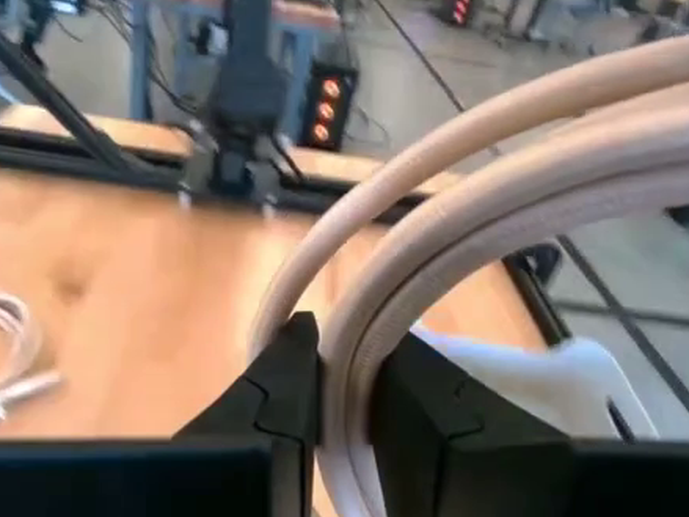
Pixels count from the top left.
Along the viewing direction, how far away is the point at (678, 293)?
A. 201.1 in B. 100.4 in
B.
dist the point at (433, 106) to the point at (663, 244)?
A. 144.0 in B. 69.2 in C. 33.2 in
B.
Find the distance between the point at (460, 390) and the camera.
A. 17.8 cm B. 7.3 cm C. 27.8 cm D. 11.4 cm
B.
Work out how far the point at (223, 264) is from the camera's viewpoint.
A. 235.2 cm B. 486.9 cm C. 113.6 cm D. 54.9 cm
D.
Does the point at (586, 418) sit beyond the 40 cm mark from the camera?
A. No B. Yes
B.
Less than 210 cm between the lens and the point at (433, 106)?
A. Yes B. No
B.
